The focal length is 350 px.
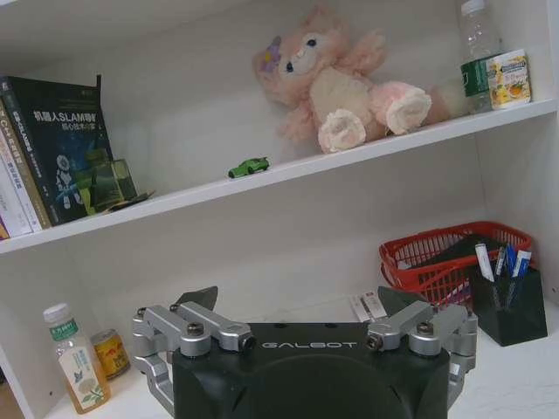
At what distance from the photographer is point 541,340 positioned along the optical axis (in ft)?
1.69

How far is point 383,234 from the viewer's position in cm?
76.4

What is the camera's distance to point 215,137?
2.427ft

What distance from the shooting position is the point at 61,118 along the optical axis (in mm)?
643

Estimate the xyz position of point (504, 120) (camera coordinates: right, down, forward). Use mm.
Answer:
(317, -133, 484)

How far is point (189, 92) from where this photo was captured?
0.72 metres

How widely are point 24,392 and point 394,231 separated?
0.79 m

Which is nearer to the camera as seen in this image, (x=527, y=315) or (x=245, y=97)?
(x=527, y=315)

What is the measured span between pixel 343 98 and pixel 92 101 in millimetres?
519

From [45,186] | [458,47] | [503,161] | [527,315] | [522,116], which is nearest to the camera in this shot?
[522,116]

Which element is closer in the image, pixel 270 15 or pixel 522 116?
pixel 522 116

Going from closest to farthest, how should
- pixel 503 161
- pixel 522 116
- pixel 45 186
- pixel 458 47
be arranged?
pixel 522 116 < pixel 45 186 < pixel 503 161 < pixel 458 47

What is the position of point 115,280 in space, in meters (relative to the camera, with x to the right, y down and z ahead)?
(-0.399, 0.159, 0.826)

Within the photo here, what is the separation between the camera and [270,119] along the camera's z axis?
0.72 meters

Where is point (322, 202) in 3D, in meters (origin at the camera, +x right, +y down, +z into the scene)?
(0.091, -0.028, 0.756)

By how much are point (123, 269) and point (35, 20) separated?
0.52 metres

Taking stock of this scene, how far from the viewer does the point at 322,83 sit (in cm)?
60.8

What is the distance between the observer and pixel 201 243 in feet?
2.60

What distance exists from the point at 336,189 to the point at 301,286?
23.9cm

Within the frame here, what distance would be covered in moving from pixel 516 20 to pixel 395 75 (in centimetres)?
22.1

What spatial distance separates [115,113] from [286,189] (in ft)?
1.33

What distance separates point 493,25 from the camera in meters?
0.56

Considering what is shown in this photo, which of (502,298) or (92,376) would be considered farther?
(92,376)
